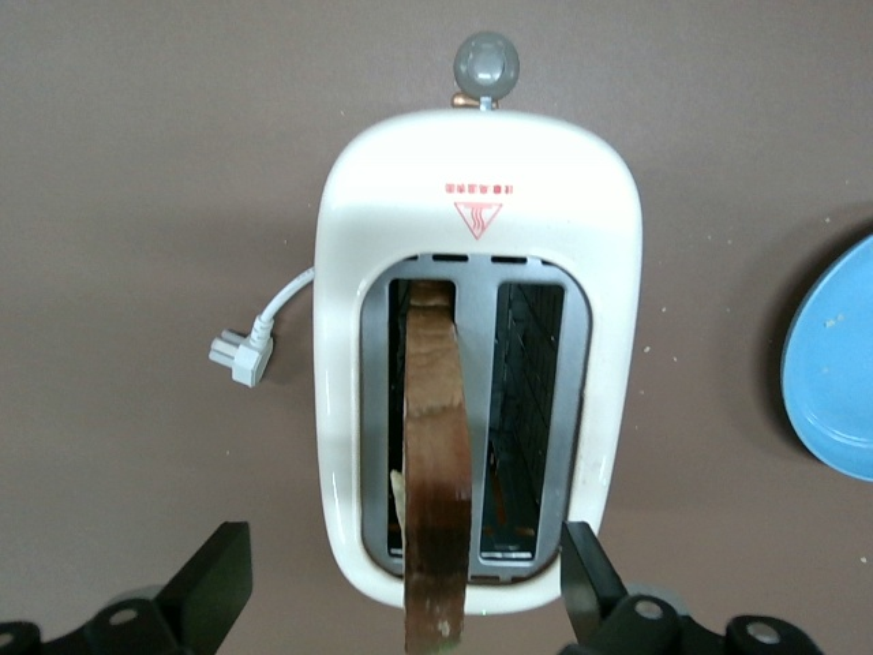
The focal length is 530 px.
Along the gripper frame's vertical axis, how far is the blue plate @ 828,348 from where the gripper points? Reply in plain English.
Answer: Should be 1.3 inches up.
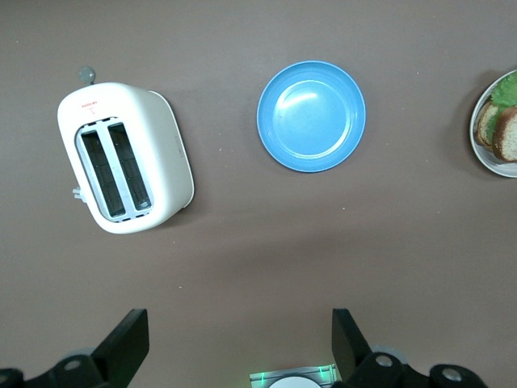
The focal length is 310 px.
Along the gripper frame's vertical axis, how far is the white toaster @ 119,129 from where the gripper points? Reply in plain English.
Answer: Should be 5.4 inches up.
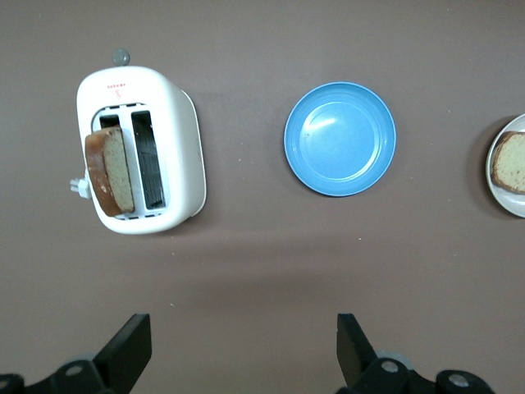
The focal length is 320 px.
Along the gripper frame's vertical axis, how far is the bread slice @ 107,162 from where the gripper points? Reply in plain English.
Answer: Should be 3.5 inches up.
